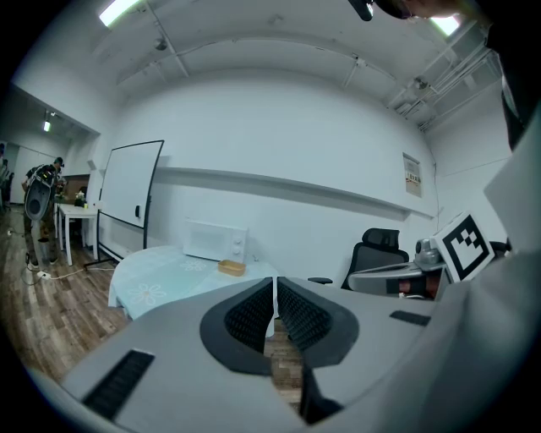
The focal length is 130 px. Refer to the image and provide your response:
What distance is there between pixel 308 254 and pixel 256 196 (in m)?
0.78

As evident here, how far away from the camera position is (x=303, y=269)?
1222 millimetres

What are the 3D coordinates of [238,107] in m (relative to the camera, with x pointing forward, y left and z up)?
(1.106, 0.353, 1.162)

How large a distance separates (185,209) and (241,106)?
1262 millimetres

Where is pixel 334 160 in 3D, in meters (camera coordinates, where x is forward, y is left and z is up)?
(1.100, -0.601, 0.536)

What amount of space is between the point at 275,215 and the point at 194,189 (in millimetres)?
901

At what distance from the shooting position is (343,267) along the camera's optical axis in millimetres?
1232

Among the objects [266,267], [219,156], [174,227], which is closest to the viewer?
[266,267]

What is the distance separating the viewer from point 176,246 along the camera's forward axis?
0.94m

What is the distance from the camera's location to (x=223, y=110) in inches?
43.53

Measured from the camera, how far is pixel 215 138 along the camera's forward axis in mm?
1095

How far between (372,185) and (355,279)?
4.532ft

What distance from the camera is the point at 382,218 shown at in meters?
1.25

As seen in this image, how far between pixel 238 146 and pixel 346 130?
1.14 meters

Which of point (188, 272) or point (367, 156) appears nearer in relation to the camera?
point (188, 272)

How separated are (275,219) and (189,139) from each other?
1.23m

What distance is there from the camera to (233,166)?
3.568 ft

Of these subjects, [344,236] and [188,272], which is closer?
[188,272]

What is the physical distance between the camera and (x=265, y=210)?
1.23 meters

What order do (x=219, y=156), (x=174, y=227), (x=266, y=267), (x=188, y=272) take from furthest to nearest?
1. (x=174, y=227)
2. (x=219, y=156)
3. (x=266, y=267)
4. (x=188, y=272)

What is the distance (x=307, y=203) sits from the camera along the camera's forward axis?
1237 millimetres

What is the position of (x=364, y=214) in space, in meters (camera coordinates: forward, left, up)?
(1.244, -1.039, 0.017)

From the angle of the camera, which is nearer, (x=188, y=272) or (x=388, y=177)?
(x=188, y=272)
